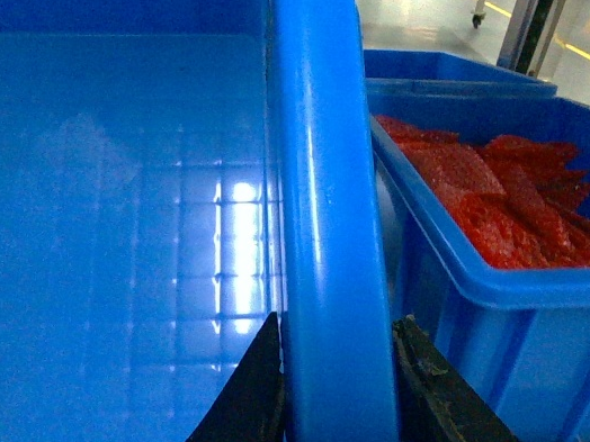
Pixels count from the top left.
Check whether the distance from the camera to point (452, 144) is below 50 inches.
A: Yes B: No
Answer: A
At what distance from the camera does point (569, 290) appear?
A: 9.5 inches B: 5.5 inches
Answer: A
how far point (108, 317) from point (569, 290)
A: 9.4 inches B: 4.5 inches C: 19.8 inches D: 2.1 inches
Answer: A
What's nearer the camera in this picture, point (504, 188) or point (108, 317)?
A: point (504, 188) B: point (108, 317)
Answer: B
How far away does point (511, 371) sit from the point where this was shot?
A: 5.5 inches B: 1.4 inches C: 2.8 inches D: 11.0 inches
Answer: D
